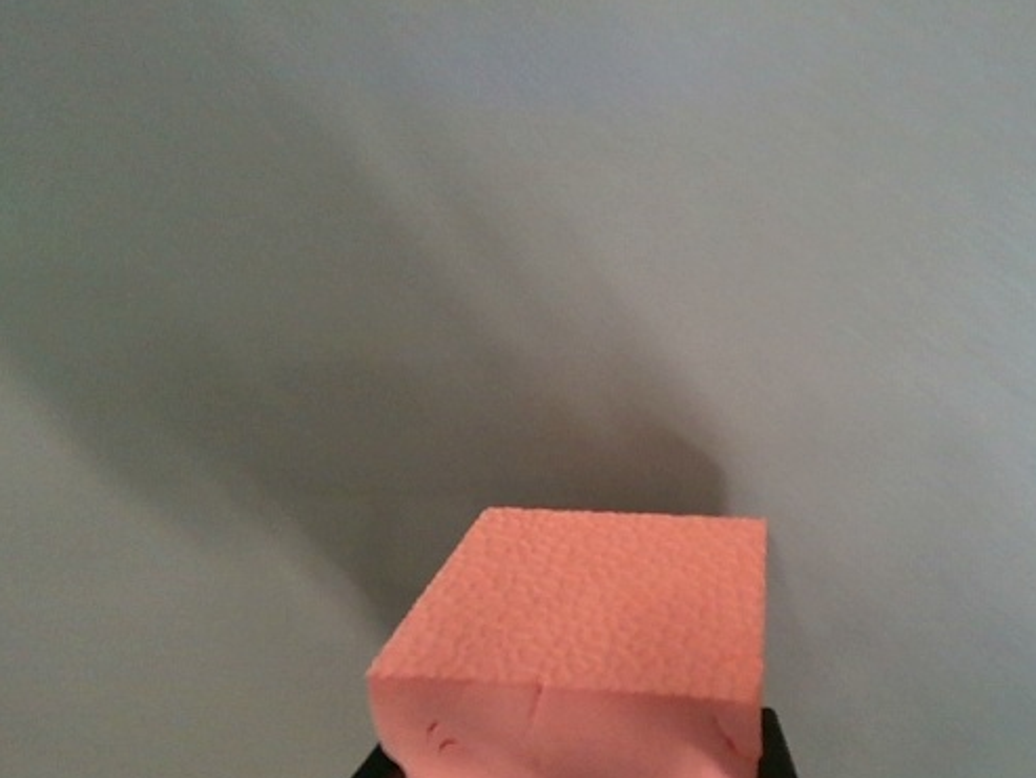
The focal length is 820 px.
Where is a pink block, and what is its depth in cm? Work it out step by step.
Position in the image: (566, 686)
Opposite edges: (379, 733), (757, 733)
Span in pixels = 757 − 379 = 378 px
Physical span ≈ 5.5 cm
Distance from the camera = focal length × physical span ÷ span in pixels = 820 × 5.5 ÷ 378 = 11.9 cm
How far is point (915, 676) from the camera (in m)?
0.19
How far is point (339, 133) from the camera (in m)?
0.16
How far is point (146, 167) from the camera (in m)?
0.17
